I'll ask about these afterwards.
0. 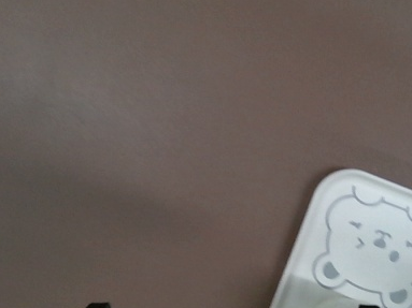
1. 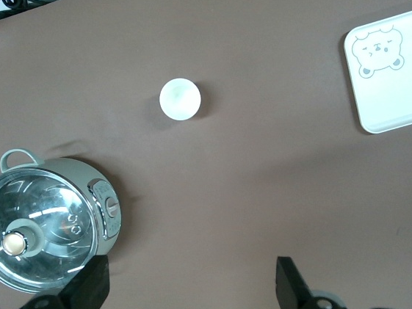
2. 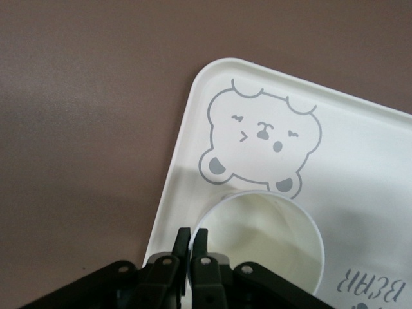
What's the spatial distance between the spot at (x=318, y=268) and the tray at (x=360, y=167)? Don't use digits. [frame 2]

Five inches.

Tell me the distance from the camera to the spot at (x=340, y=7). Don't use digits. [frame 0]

Fourteen inches.

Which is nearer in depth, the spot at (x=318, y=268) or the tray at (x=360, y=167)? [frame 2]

The spot at (x=318, y=268).

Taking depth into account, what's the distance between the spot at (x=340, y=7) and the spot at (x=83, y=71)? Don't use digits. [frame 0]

Nine inches.

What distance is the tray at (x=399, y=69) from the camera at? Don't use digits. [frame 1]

Twenty-three inches.

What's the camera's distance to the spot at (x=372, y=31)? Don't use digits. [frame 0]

Fourteen inches.

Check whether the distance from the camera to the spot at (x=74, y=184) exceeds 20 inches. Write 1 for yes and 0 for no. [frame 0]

0

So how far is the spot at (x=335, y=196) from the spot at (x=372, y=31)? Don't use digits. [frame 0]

Six inches.

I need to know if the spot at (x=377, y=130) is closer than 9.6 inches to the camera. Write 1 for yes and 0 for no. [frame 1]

0

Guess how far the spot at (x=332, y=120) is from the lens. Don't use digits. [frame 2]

Nine inches.

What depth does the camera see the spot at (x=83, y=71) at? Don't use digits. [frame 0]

Fifteen inches.

